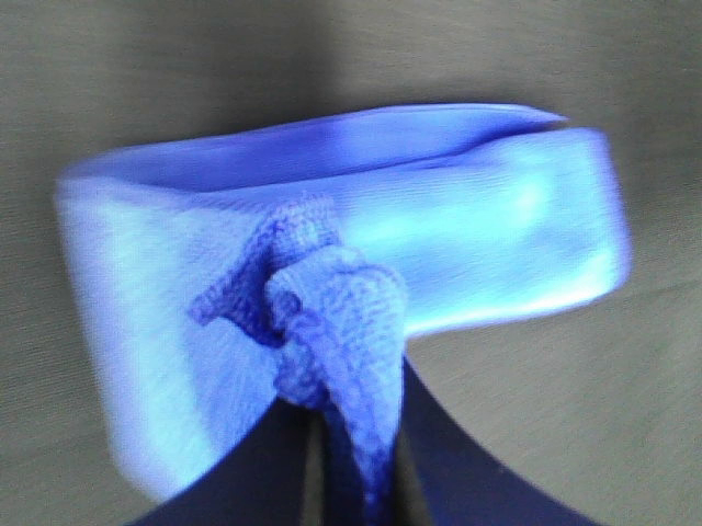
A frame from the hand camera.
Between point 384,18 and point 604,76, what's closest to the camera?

Point 384,18 is in front.

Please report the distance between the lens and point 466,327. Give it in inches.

9.9 inches or so.

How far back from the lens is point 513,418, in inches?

It's about 10.6 inches away.

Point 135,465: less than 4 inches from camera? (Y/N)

N

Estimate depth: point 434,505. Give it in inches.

The camera is 2.4 inches from point 434,505.

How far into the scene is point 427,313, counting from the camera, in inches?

8.4 inches.

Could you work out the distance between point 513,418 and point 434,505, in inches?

~8.9 inches

